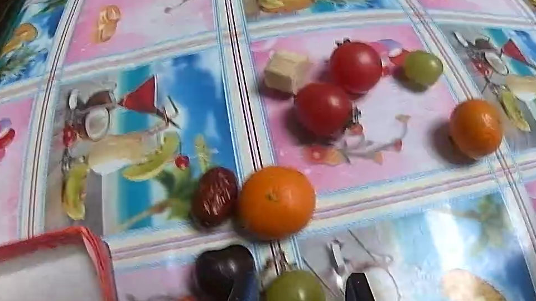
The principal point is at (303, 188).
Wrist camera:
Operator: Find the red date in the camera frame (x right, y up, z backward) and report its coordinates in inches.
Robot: (-1.6, -0.1, -6.1)
